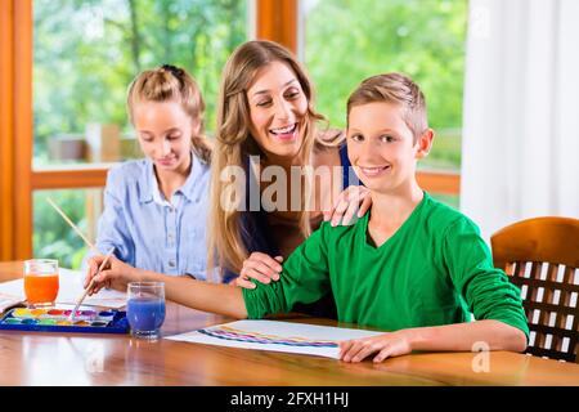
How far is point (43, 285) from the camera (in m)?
2.148
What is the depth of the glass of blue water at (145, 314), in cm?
185.7
